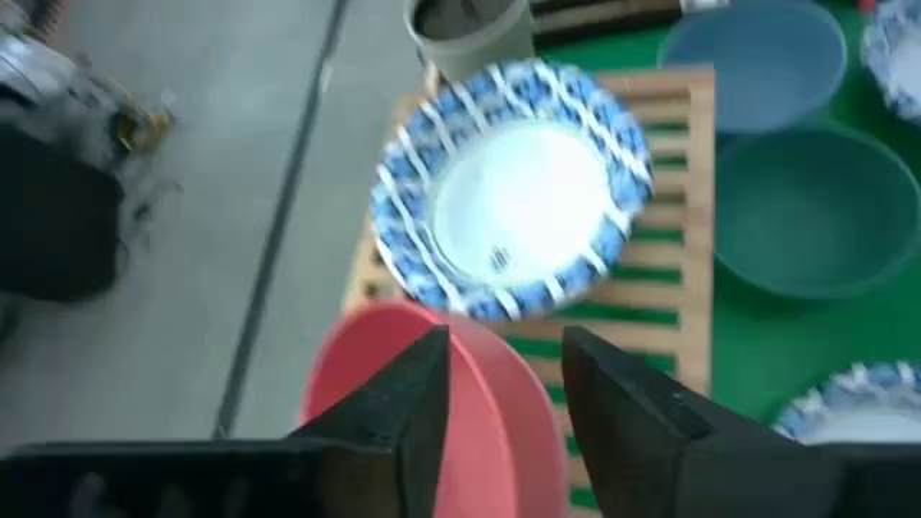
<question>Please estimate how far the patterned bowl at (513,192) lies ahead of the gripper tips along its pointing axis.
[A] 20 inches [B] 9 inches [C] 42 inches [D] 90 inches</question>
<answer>[B]</answer>
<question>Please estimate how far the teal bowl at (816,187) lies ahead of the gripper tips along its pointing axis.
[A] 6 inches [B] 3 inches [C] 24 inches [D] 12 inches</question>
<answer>[D]</answer>
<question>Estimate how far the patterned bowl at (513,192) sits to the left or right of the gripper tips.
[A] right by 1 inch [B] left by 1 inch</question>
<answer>[A]</answer>
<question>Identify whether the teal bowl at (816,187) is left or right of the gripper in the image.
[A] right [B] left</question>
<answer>[A]</answer>
